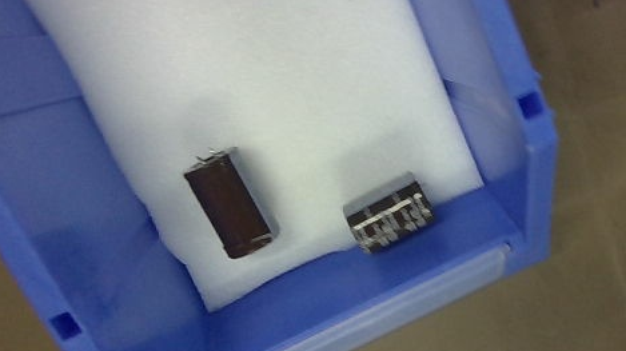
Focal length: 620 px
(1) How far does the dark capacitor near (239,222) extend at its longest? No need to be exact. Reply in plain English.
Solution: About 55 mm.
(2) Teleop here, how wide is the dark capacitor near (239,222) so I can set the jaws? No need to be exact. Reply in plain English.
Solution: About 25 mm, judging by the image.
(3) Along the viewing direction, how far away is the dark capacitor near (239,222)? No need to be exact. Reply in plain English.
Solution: Roughly 325 mm from the viewpoint.
